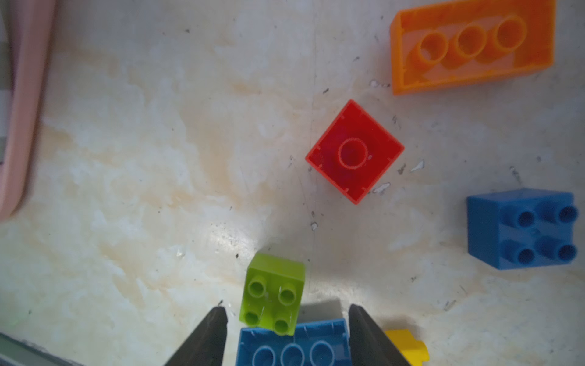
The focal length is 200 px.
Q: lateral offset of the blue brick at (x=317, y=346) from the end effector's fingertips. Roughly 1.5 cm to the right.
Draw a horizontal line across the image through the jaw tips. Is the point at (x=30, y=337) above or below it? The point at (x=30, y=337) appears below the jaw tips in the image.
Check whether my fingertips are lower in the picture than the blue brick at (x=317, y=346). No.
